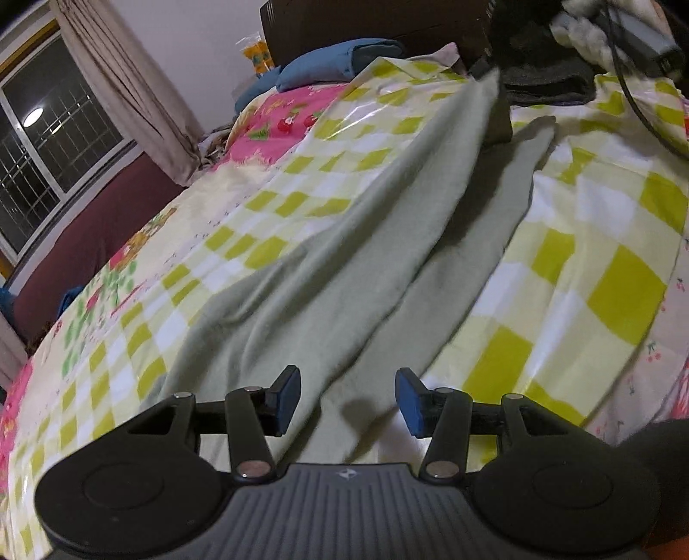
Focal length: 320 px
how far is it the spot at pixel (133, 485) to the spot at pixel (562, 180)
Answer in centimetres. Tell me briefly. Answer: Best guess: 33.9 centimeters.
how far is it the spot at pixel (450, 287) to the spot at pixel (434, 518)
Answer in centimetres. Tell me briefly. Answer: Best guess: 19.6 centimeters.
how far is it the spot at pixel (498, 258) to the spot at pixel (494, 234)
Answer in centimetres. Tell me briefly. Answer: Best guess: 2.5 centimeters.
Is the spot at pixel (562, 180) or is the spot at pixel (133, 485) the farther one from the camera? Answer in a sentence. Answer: The spot at pixel (562, 180) is deeper.
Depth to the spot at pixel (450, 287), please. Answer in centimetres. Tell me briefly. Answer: About 22.6 centimeters from the camera.
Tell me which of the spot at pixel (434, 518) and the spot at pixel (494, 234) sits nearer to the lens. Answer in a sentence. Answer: The spot at pixel (434, 518) is the nearer one.
